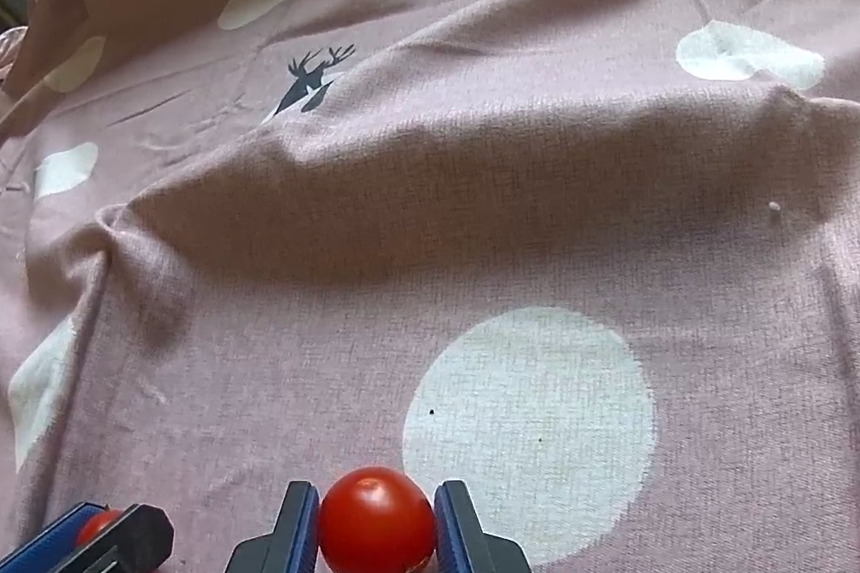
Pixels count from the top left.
the smooth red tomato at x=376, y=524 est. width (mm)	28
the pink cloth at x=599, y=152 depth (from camera) (mm)	131
the smooth red tomato at x=376, y=524 depth (mm)	112
